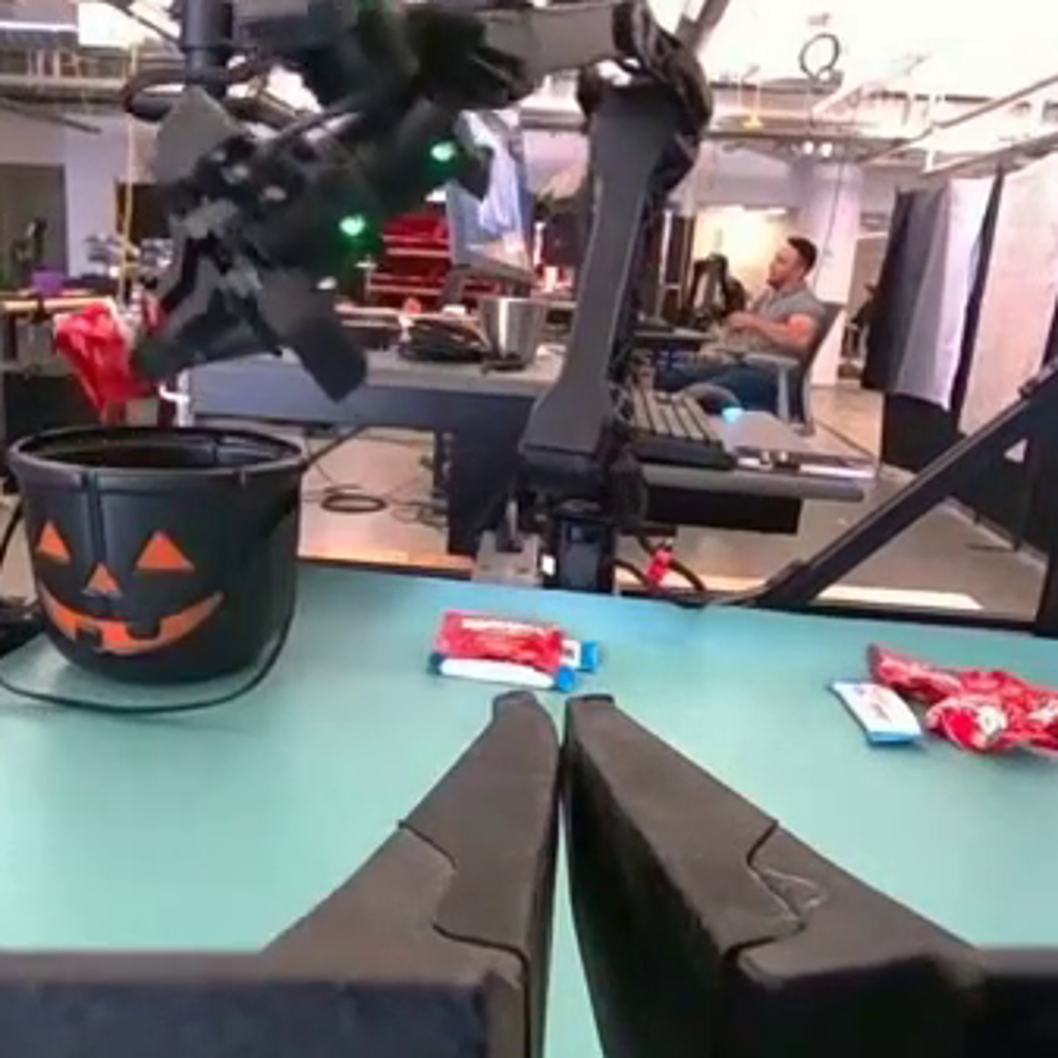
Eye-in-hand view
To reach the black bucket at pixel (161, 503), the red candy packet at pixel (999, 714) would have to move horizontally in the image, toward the left.
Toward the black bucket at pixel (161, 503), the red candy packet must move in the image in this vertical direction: up.
